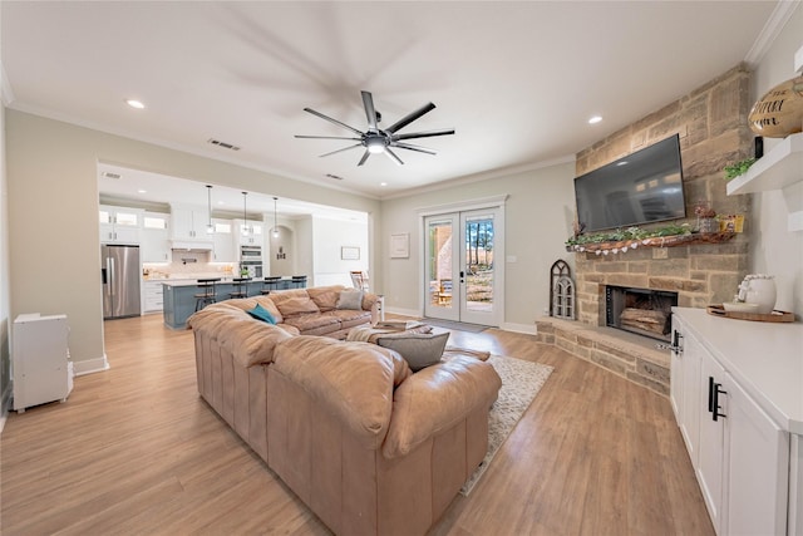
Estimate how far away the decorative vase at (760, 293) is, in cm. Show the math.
Edge pixels: (759, 274), (759, 313)
Real size ≈ 24.7 cm
Size in pixels = 313 - 274 = 39 px
Focal length ≈ 290 px
Depth = focal length · real size / size in pixels = 290 · 24.7 / 39 = 183.7 cm
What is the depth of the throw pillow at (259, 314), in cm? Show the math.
Edge pixels: (251, 308), (275, 324)
Real size ≈ 35.9 cm
Size in pixels = √((275 - 251)² + (324 - 308)²) = 29 px
Depth = focal length · real size / size in pixels = 290 · 35.9 / 29 = 359.0 cm
